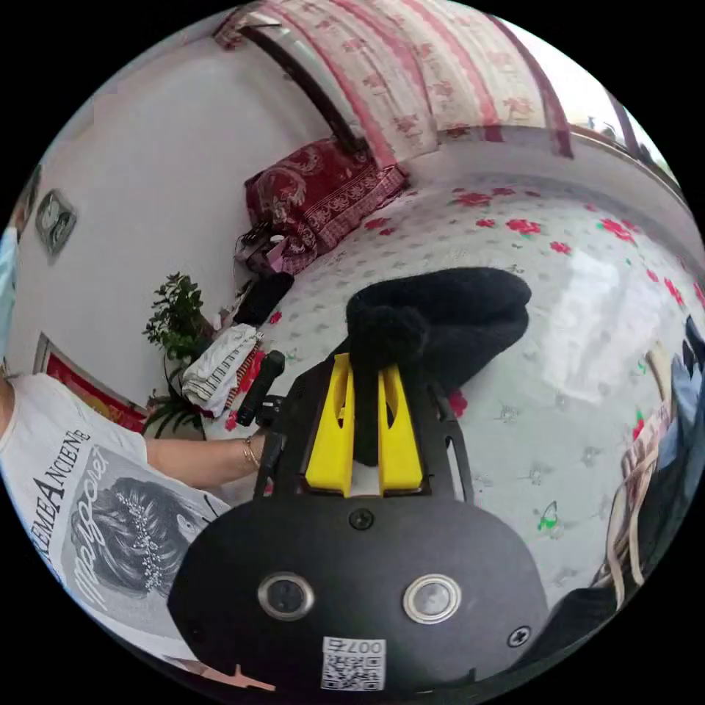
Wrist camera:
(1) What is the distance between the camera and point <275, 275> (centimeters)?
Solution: 119.0 cm
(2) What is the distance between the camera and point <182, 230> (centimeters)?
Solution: 103.6 cm
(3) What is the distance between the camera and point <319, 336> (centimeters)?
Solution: 77.8 cm
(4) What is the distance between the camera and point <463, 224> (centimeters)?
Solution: 79.5 cm
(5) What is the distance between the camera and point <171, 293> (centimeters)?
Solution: 94.5 cm
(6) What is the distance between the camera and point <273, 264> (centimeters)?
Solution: 123.2 cm
